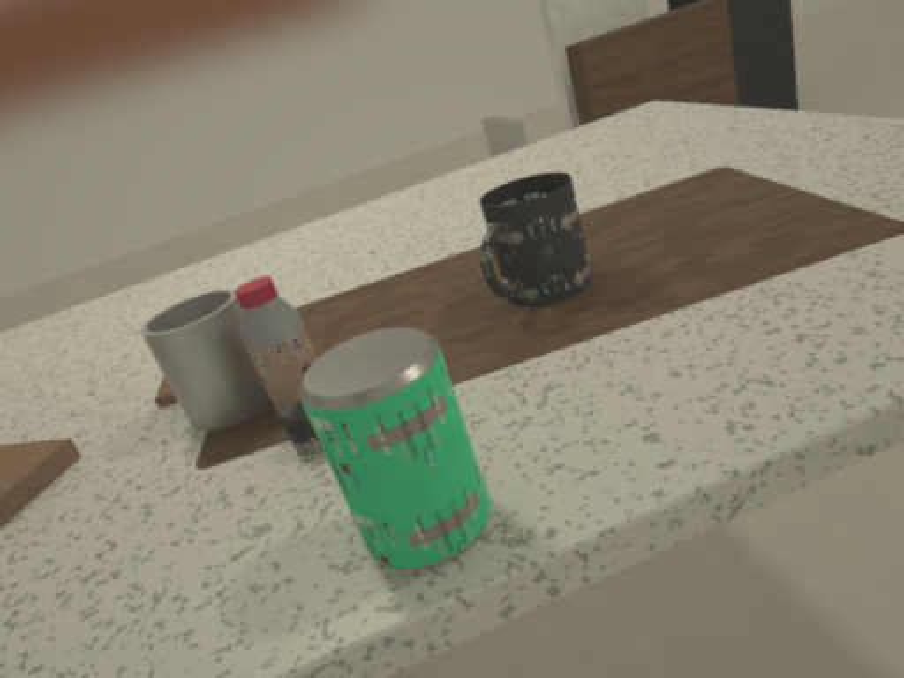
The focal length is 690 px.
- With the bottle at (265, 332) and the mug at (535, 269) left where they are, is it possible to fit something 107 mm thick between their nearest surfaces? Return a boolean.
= True
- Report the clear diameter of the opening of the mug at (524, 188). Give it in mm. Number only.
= 80
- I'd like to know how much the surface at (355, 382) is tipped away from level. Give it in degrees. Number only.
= 0
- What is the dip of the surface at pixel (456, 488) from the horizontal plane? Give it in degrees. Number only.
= 90
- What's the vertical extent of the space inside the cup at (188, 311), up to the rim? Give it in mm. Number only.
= 90
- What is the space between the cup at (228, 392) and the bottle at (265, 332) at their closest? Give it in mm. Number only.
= 14
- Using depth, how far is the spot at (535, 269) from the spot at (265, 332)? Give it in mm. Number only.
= 230
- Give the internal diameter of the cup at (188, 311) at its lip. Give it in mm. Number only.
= 71
